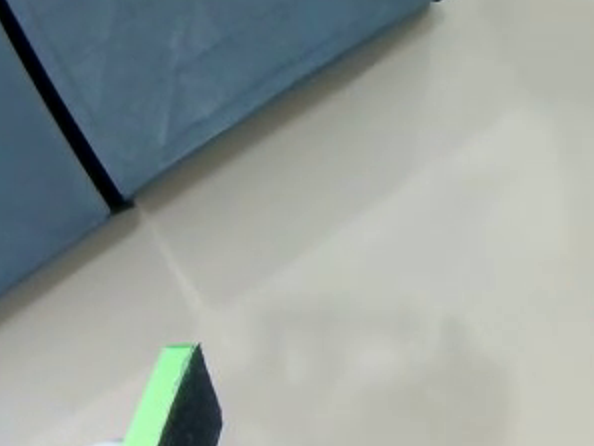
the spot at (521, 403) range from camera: 0.388 meters
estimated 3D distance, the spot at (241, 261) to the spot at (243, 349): 0.050 meters
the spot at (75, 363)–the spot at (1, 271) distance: 0.079 meters
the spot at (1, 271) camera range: 0.367 meters
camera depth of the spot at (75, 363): 0.417 meters
